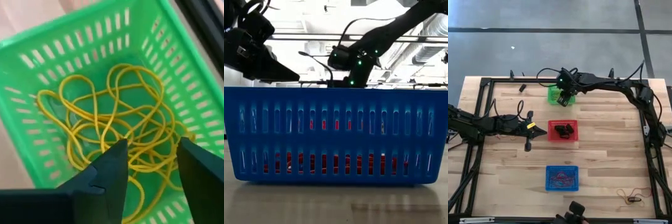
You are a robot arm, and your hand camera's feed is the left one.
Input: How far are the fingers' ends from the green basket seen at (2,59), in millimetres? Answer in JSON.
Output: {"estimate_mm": 96}
